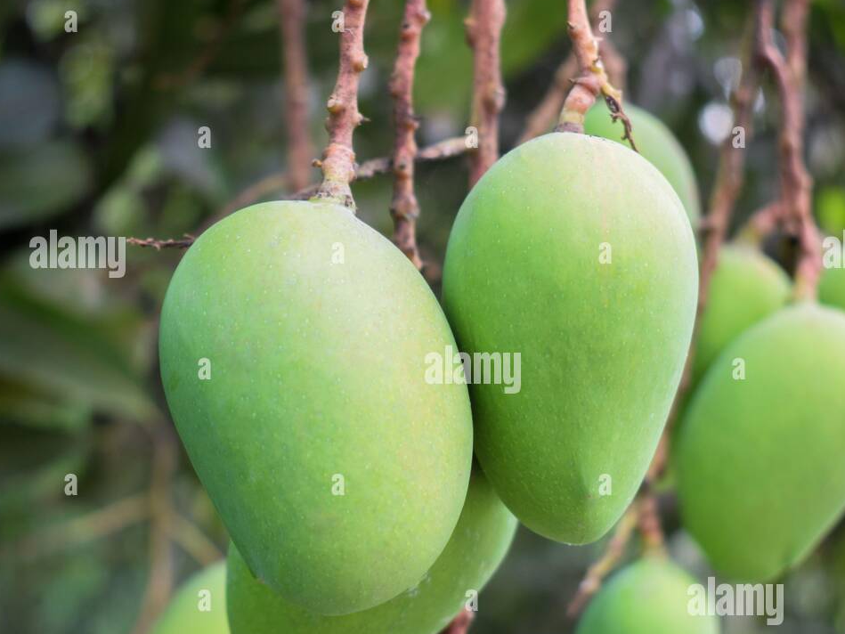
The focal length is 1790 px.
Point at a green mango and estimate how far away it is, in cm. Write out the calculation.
Pixel: (573, 324)
Edges: (570, 543), (573, 136)
Apparent span = sqrt((573 - 570)**2 + (543 - 136)**2) = 407 px
Real span ~ 11.0 cm
Depth = focal length * real span / apparent span = 1790 * 11.0 / 407 = 48.4 cm
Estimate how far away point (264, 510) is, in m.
0.465
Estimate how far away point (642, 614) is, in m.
0.697
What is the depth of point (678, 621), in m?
0.701
